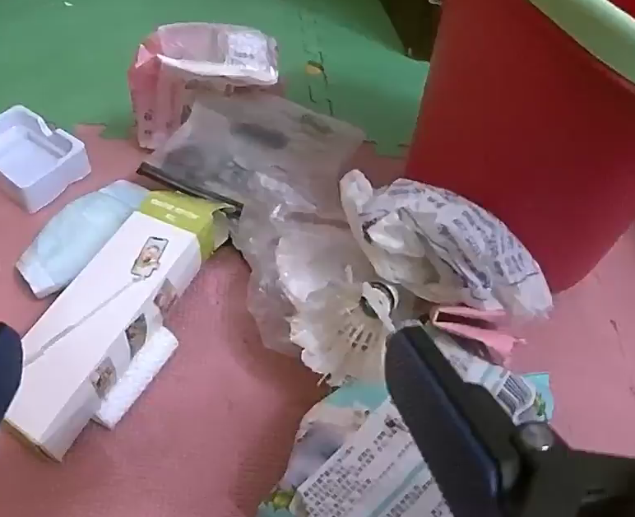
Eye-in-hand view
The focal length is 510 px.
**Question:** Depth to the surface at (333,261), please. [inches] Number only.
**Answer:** 13.5

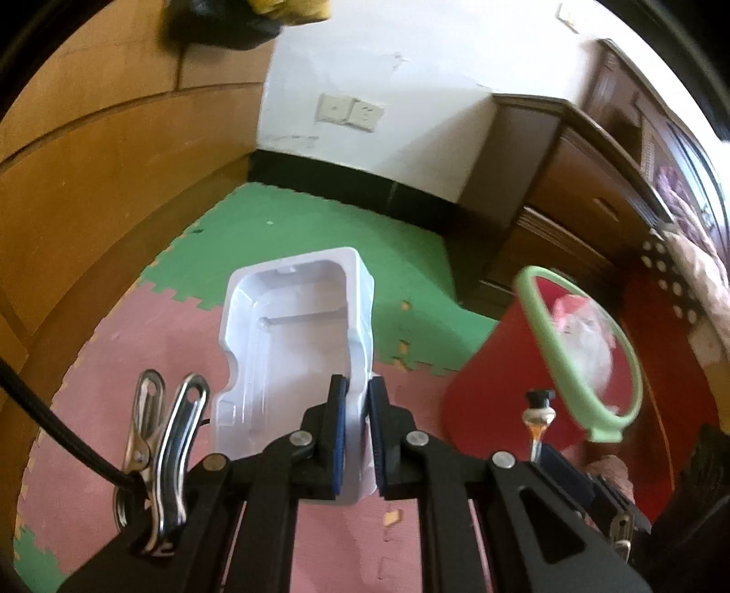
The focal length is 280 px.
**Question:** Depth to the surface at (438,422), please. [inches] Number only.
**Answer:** 16.3

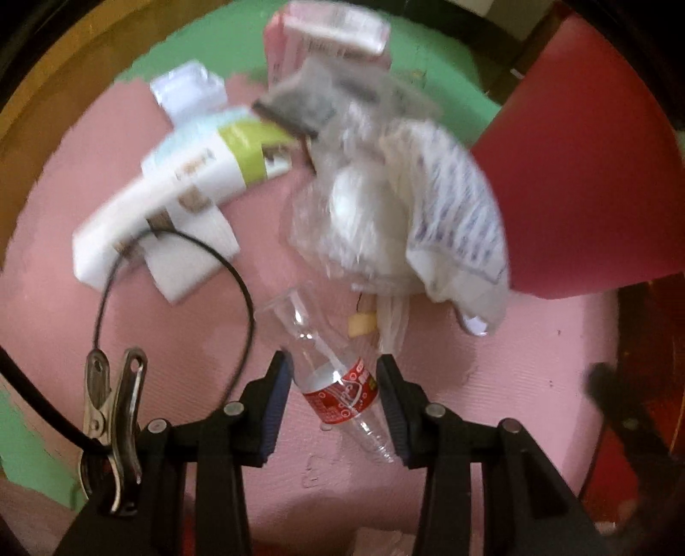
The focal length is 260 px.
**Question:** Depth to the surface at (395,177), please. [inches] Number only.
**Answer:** 6.7

